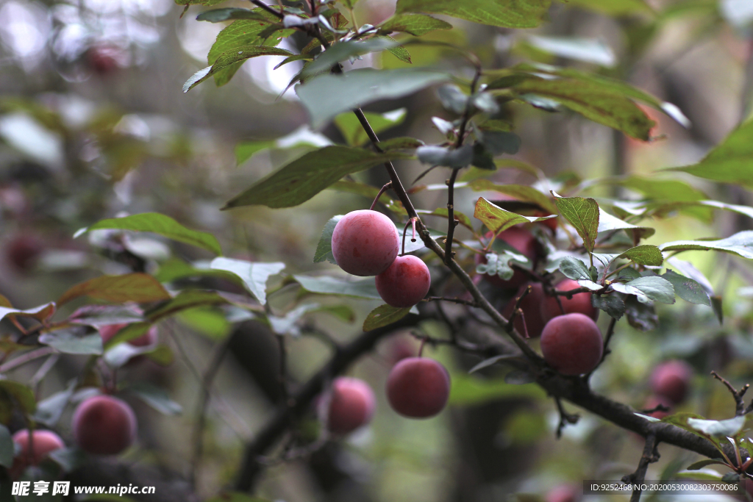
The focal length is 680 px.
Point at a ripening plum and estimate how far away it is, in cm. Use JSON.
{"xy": [365, 242], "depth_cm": 26.0}
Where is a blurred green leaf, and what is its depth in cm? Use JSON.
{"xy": [309, 176], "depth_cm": 24.8}
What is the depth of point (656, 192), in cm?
35.9
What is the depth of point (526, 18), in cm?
25.6
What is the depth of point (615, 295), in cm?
27.7
